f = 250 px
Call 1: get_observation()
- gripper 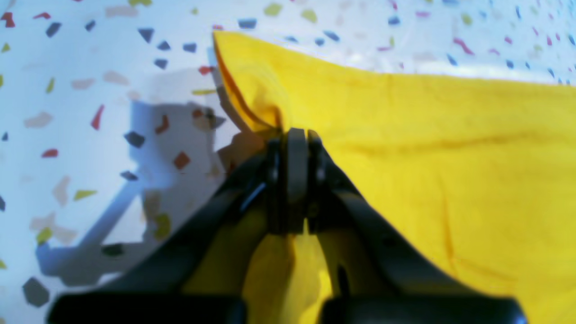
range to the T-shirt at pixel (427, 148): 15.7 cm.
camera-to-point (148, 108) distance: 13.6 cm.
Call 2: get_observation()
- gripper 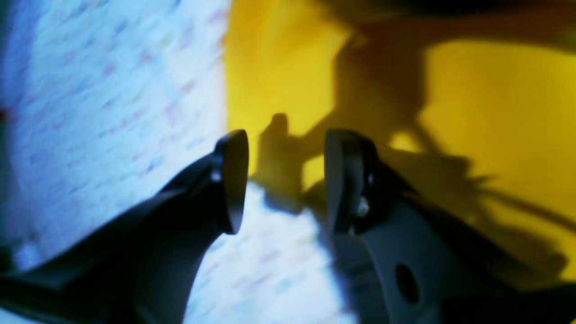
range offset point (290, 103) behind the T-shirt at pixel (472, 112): 4.4 cm.
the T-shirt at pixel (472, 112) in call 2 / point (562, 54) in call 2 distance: 3.5 cm.
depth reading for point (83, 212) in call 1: 11.9 cm.
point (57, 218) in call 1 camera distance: 11.7 cm.
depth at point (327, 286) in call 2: 16.5 cm.
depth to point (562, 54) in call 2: 9.1 cm.
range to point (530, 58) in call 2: 9.6 cm.
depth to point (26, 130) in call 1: 12.2 cm.
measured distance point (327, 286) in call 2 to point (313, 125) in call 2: 10.8 cm.
